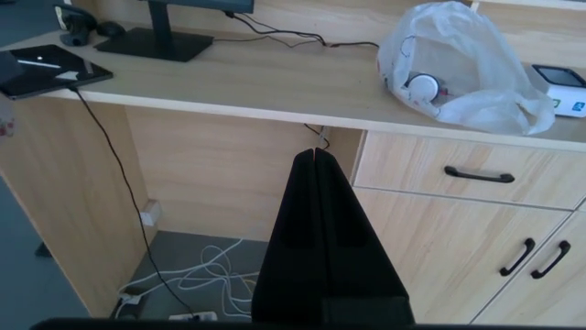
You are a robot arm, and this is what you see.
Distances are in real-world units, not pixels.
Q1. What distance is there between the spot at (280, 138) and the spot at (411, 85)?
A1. 60.8 centimeters.

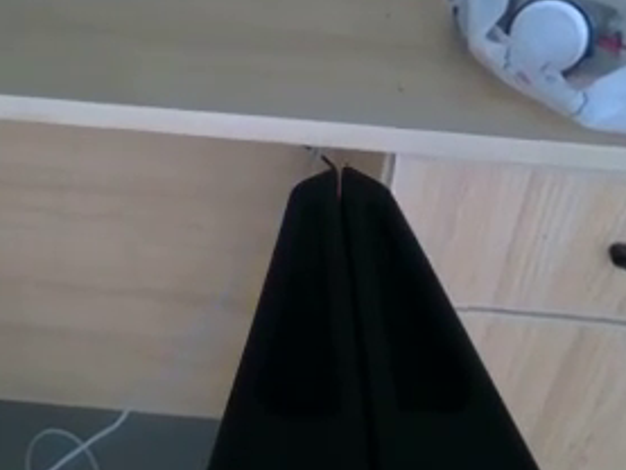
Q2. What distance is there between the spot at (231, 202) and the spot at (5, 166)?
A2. 33.5 centimeters.

